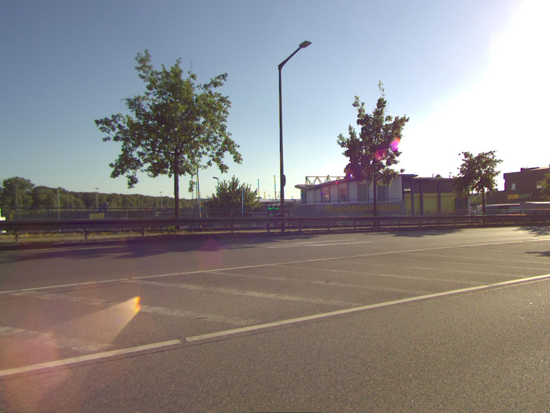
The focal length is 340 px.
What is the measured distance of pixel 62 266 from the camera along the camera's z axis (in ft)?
26.0

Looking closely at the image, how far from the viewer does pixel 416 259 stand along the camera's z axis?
9.22 m

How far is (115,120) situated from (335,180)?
29.8 meters

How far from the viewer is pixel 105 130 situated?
47.6 feet

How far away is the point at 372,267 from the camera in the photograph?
7.93 metres

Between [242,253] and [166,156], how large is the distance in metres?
7.79

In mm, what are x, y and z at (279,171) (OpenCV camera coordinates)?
(272, -1733, 17659)

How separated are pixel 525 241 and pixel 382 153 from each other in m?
9.48

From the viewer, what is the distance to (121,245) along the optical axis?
1153 cm

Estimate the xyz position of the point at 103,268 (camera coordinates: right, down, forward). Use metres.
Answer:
(-3.74, 1.31, 7.59)

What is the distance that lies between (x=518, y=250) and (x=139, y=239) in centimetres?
1376

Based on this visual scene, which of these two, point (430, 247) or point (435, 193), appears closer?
point (430, 247)

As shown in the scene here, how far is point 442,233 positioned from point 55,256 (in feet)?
55.2

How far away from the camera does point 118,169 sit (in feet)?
44.8

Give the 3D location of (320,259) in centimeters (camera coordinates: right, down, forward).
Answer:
(123, 137, 902)

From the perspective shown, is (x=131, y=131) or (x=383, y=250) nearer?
(x=383, y=250)

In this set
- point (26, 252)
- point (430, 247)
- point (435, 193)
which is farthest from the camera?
point (435, 193)

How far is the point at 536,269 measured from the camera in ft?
25.9

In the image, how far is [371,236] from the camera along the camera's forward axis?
15.3 metres

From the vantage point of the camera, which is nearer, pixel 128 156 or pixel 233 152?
pixel 128 156

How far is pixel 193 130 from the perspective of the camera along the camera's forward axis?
52.4 feet

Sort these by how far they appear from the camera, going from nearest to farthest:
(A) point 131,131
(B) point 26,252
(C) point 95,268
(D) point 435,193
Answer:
(C) point 95,268, (B) point 26,252, (A) point 131,131, (D) point 435,193

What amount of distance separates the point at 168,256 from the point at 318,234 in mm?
8487
